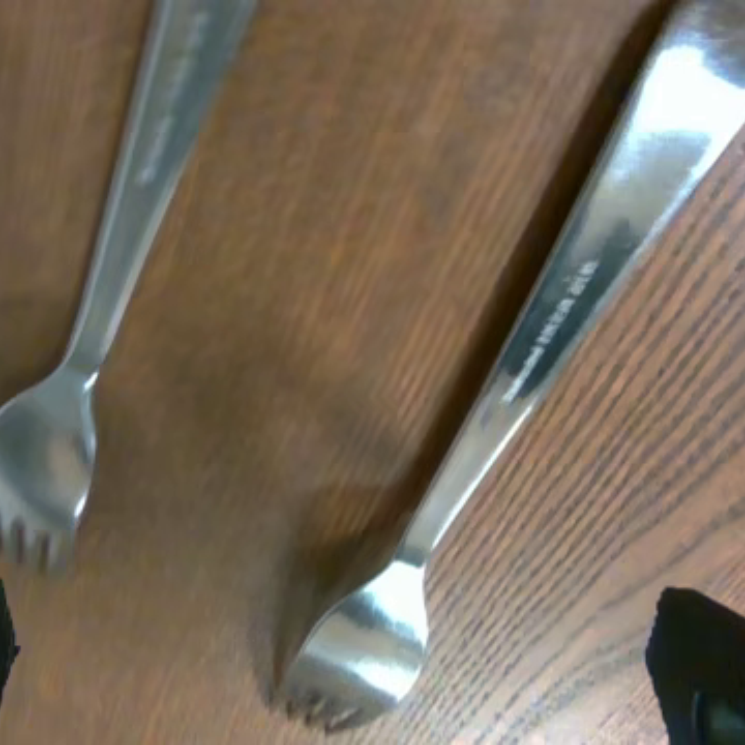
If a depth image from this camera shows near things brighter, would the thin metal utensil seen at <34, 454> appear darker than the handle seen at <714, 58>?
yes
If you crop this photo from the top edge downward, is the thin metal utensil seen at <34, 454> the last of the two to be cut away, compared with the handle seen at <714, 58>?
yes
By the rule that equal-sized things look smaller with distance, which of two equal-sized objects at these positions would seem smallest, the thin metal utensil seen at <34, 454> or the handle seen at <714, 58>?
the thin metal utensil
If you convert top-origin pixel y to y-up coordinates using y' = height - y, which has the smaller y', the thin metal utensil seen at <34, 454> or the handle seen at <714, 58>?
the thin metal utensil
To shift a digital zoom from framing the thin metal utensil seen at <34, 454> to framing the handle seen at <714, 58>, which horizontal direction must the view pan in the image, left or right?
right
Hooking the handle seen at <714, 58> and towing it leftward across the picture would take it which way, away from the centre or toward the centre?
toward the centre
